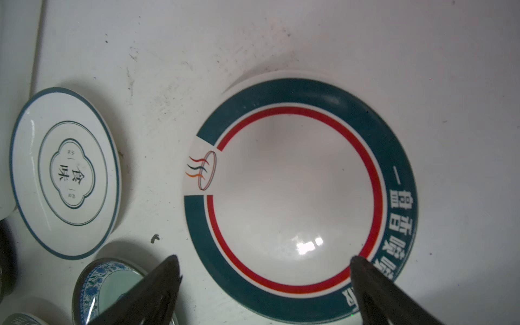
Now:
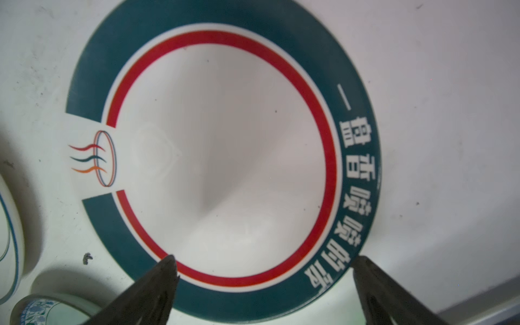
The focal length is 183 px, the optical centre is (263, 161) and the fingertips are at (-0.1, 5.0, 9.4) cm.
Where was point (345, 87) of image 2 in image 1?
[399, 169]
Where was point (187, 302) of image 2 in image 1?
[240, 295]
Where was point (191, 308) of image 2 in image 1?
[242, 301]
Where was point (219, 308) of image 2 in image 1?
[266, 306]
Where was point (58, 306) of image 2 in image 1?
[120, 272]
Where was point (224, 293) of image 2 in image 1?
[272, 294]
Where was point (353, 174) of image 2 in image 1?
[394, 227]
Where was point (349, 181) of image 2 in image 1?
[390, 232]
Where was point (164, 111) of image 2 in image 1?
[261, 150]
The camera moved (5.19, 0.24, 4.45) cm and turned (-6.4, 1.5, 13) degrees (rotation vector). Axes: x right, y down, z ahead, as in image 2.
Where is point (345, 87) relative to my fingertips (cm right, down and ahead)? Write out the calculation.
Match in image 1: (399, 169)
Lens distortion: small
Without the rotation = (399, 169) rotated by (6.4, -1.5, -13) degrees = (389, 119)
Disparity in x = 389 - 345 = 44 px
Pixels from centre = 389 - 263 = 126 px
Depth = (focal length * move right - pixels from centre * move ahead) / disparity = (183 * 5.19 - 126 * 4.45) / 44 = (949.77 - 560.7) / 44 = 389.07 / 44 = 8.8 cm
Right of the camera ≈ 4.0 cm
Down from the camera ≈ -3.4 cm
Offset = (right, down, depth) - fingertips = (4.0, -3.4, 8.8) - (-0.1, 5.0, 9.4) = (4.1, -8.4, -0.6) cm
Between the fingers? no
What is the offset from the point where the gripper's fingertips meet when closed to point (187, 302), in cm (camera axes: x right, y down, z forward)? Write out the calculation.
Match in image 1: (240, 295)
Lens distortion: small
Without the rotation = (240, 295) rotated by (6.4, -1.5, -13) degrees = (263, 268)
Disparity in x = 263 - 187 = 76 px
Pixels from centre = 263 - 263 = 0 px
Depth = (focal length * move right - pixels from centre * move ahead) / disparity = (183 * 5.19 - 0 * 4.45) / 76 = (949.77 - 0) / 76 = 949.77 / 76 = 12.5 cm
Right of the camera ≈ -5.3 cm
Down from the camera ≈ 9.1 cm
Offset = (right, down, depth) - fingertips = (-5.3, 9.1, 12.5) - (-0.1, 5.0, 9.4) = (-5.2, 4.1, 3.1) cm
Between the fingers? no
